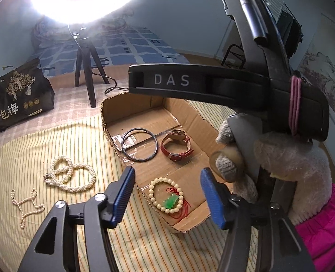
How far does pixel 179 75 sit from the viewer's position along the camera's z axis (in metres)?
0.068

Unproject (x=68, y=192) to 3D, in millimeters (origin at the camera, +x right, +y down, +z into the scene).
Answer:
(-170, 98, 188)

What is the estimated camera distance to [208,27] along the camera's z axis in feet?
4.669

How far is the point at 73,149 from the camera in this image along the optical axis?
238 millimetres

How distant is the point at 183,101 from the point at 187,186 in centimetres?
17.8

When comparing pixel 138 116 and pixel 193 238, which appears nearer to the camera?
pixel 193 238

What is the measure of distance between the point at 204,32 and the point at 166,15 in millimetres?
593

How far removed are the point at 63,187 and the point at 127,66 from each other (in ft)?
1.512

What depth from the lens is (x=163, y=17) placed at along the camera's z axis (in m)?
1.190

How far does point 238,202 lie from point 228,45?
2351mm

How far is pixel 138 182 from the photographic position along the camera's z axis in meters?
0.232

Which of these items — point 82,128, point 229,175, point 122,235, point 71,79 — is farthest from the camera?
point 71,79

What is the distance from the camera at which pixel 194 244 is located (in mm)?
183

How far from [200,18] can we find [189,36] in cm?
30.4

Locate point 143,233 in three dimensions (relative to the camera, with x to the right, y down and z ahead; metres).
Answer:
(-0.037, 0.153, 0.184)

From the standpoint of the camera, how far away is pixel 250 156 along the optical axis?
3.79 inches

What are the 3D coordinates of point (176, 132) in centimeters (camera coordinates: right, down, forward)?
(1.8, -0.7, 28.4)

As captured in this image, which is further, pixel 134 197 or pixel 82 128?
pixel 82 128

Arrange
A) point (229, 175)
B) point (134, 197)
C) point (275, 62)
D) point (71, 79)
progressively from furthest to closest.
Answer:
point (71, 79)
point (134, 197)
point (229, 175)
point (275, 62)

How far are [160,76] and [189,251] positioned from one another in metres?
0.248

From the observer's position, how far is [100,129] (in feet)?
0.915

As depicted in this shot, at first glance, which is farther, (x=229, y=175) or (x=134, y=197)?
(x=134, y=197)

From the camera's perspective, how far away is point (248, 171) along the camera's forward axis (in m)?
0.100
